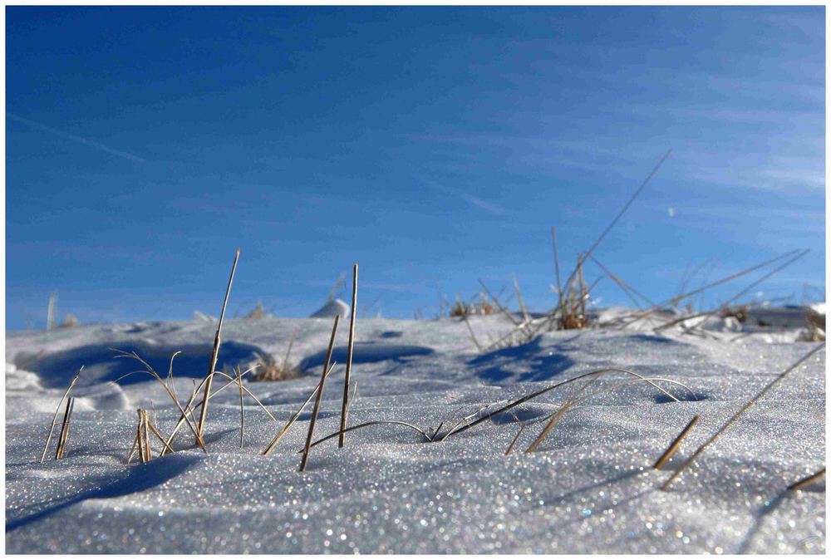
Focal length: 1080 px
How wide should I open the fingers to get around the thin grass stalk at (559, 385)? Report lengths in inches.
My estimate is 0.1 in.
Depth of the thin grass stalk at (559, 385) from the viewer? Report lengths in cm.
Looks like 86.6 cm.
